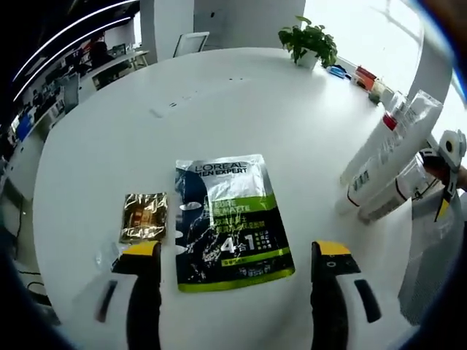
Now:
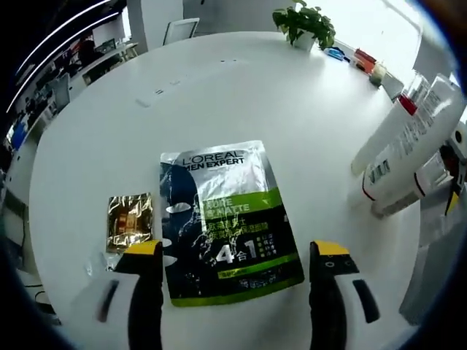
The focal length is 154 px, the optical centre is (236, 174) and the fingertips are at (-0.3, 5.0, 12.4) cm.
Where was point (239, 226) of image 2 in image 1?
[241, 222]
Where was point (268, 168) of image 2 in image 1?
[266, 177]
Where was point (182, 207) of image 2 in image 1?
[193, 205]
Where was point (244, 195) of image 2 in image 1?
[245, 198]
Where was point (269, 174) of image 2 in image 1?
[267, 182]
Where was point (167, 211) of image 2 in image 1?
[180, 209]
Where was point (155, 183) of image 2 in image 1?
[171, 185]
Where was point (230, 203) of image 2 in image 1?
[234, 204]
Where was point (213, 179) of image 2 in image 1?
[220, 184]
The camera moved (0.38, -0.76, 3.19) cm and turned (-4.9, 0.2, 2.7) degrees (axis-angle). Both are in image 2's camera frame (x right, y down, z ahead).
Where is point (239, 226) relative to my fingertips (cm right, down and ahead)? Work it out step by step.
In image 1: (241, 222)
Lens distortion: small
Without the rotation = (241, 222) rotated by (4.9, -0.2, -2.7) degrees = (242, 208)
Disparity in y = 208 - 226 = -18 px
Pixels from centre = 208 - 174 = 34 px
Depth = (focal length * move down - pixels from centre * move ahead) / disparity = (154 * (-0.76) - 34 * 3.19) / (-18) = (-117.04 - 108.46) / (-18) = -225.5 / (-18) = 12.5 cm
Right of the camera ≈ 0.3 cm
Down from the camera ≈ 4.4 cm
Offset = (right, down, depth) - fingertips = (0.3, 4.4, 12.5) - (-0.3, 5.0, 12.4) = (0.6, -0.6, 0.1) cm
If I closed now, would that point be between the fingertips? yes
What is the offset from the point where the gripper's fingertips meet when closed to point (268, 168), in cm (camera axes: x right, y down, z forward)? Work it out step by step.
In image 1: (266, 177)
Lens distortion: small
Without the rotation = (266, 177) rotated by (4.9, -0.2, -2.7) degrees = (265, 162)
Disparity in y = 162 - 168 = -6 px, too small to triangulate
Depth by eye ≈ 16.4 cm
Right of the camera = (x - centre x) * depth / focal length = (268 - 236) * 16.4 / 154 = 3.4 cm
Down from the camera = (y - centre y) * depth / focal length = (168 - 174) * 16.4 / 154 = -0.6 cm
Offset = (right, down, depth) - fingertips = (3.4, -0.6, 16.4) - (-0.3, 5.0, 12.4) = (3.7, -5.6, 4.0) cm
If I closed now, would that point be between the fingertips? no
